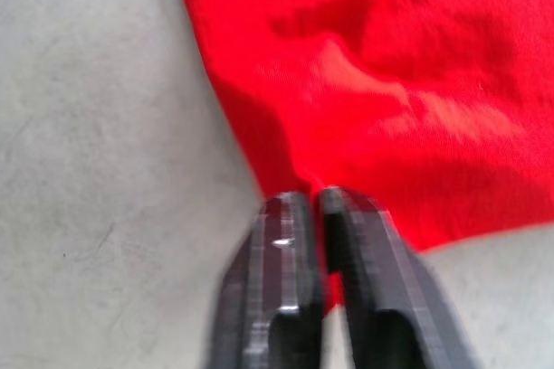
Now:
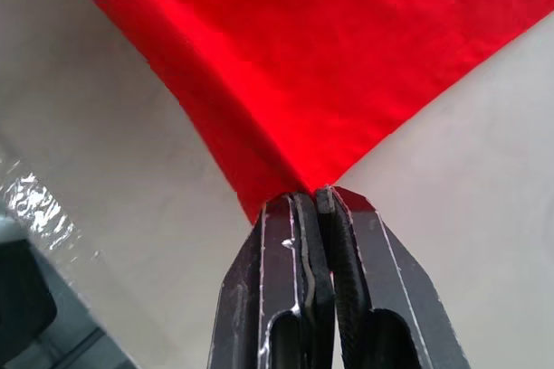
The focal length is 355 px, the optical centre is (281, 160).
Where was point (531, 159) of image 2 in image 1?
out of view
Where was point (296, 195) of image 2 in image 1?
on the gripper
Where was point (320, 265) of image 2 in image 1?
on the gripper
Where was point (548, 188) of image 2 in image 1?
out of view
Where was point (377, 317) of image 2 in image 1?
on the gripper
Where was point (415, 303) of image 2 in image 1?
on the gripper
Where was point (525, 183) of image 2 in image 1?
out of view
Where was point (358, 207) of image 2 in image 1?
on the gripper
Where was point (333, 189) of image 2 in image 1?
on the gripper
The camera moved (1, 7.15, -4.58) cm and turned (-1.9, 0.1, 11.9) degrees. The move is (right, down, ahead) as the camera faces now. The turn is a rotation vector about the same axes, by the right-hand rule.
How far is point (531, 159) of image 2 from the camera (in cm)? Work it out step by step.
Same point in image 1: out of view, so can't triangulate
Estimated depth ≈ 16.8 cm
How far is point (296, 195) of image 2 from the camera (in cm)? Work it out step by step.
Same point in image 1: it moves with the camera, so can't triangulate
Estimated depth ≈ 8.6 cm
